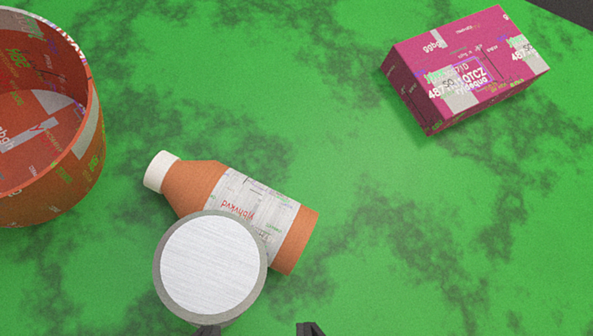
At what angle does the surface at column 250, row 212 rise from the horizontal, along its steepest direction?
9 deg
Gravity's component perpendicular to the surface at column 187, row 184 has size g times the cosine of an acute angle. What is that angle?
31 deg
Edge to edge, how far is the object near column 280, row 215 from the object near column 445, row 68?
14.3 centimeters
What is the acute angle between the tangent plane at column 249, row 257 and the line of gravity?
90 deg
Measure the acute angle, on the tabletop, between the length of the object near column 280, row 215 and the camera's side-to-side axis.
25 deg
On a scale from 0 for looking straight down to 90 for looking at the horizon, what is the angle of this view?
24 deg
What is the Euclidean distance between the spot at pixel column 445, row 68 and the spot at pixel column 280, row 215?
21.5 centimeters
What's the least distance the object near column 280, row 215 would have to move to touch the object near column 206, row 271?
0.5 centimeters
